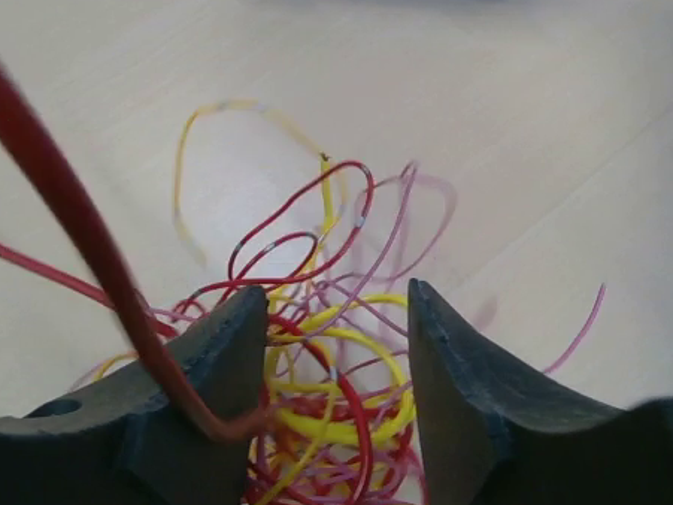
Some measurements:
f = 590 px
Question: Where along the depth axis is the spot at pixel (x=27, y=8), counting from the camera?
[A] 0.29 m [B] 0.14 m
Answer: A

Question: how far between the spot at pixel (x=158, y=428) and the spot at pixel (x=370, y=138)
[A] 0.21 m [B] 0.14 m [C] 0.10 m [D] 0.32 m
Answer: A

Question: In this photo, does the spot at pixel (x=561, y=84) lie less than 0.4 m from the point the shot was taken from?
[A] Yes [B] No
Answer: A

Question: What distance separates the spot at pixel (x=220, y=395) from the camera?
[A] 0.09 m [B] 0.06 m
Answer: A

